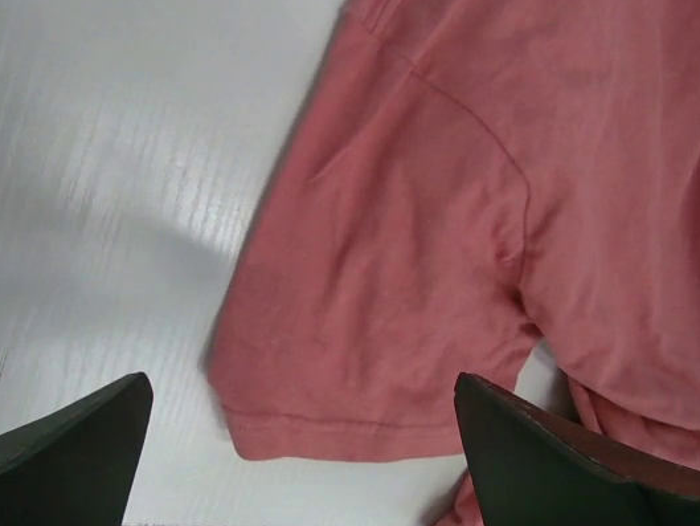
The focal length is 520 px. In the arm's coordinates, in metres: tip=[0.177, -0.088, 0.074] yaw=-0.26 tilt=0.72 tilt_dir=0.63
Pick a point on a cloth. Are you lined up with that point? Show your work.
Cloth: pixel (502, 179)
Spot straight below the gripper: (223, 319)
Error right in the image: about 0.143 m
Error up in the image: about 0.047 m
Image right, in the arm's axes = (cos(yaw), sin(yaw)) = (cos(-0.26), sin(-0.26)) = (0.966, -0.257)
Image up, in the arm's axes = (-sin(yaw), cos(yaw)) = (0.257, 0.966)
Move = error right * image right + error up * image up = 0.143 * (0.966, -0.257) + 0.047 * (0.257, 0.966) = (0.150, 0.009) m
Goal = tip + move = (0.177, -0.088) + (0.150, 0.009) = (0.327, -0.079) m
Distance to move = sqrt(0.150^2 + 0.009^2) = 0.150 m
Lined up (within 0.02 m)? 0.150 >= 0.02, so no
